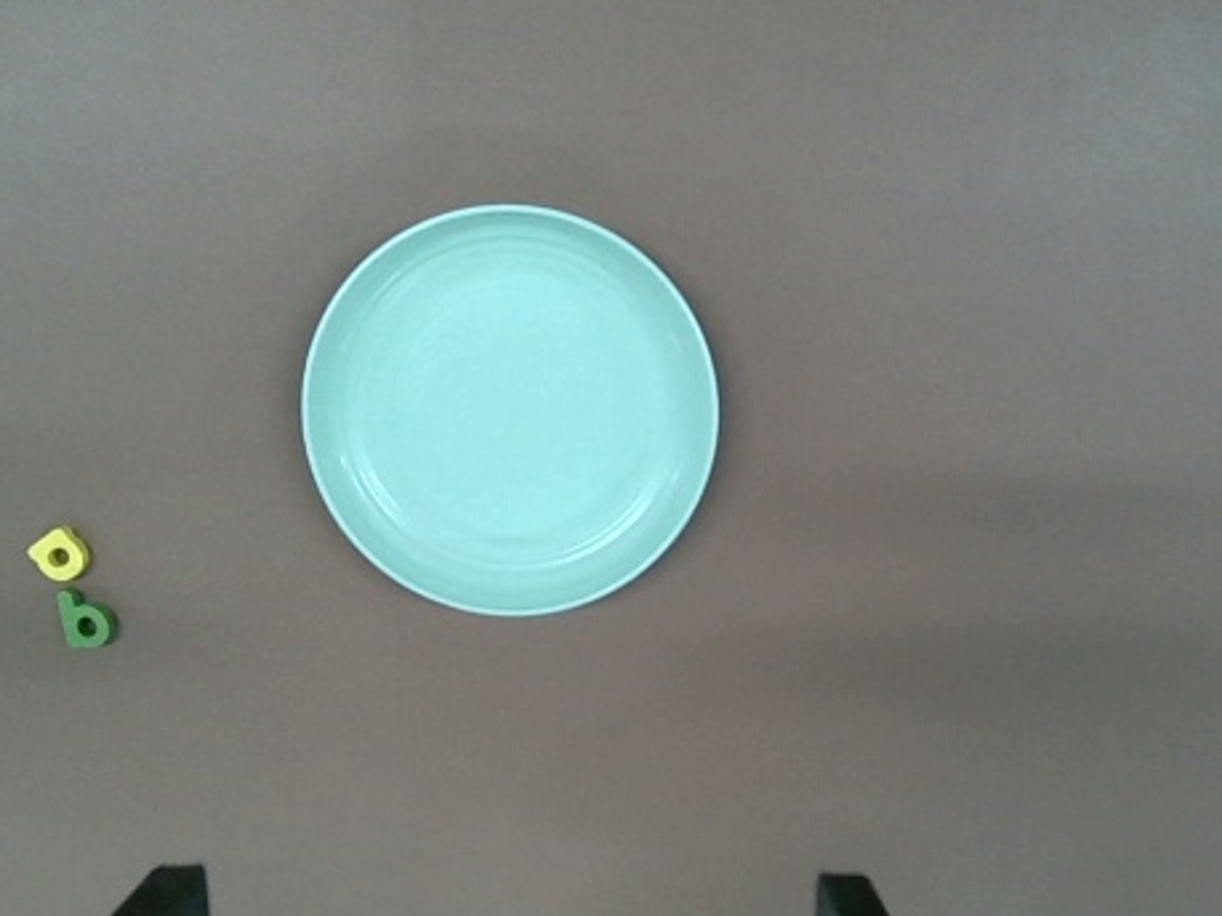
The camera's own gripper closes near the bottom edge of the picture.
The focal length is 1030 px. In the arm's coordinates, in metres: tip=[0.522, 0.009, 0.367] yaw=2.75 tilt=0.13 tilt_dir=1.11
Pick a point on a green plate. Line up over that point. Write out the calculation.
Green plate: pixel (509, 411)
Going straight down, the gripper lands at: (566, 465)
Offset right in the picture ≈ -0.029 m
Offset up in the picture ≈ 0.027 m
Picture right, in the arm's axes = (cos(yaw), sin(yaw)) = (cos(2.75), sin(2.75)) = (-0.924, 0.382)
Picture up, in the arm's axes = (-sin(yaw), cos(yaw)) = (-0.382, -0.924)
Move = offset right × picture right + offset up × picture up = -0.029 × (-0.924, 0.382) + 0.027 × (-0.382, -0.924) = (0.016, -0.036) m
Target = tip + move = (0.522, 0.009) + (0.016, -0.036) = (0.538, -0.027) m
Length of the move = √(0.016² + (-0.036)²) = 0.039 m
Lined up before the move (within 0.02 m)? 0.039 ≥ 0.02, so no
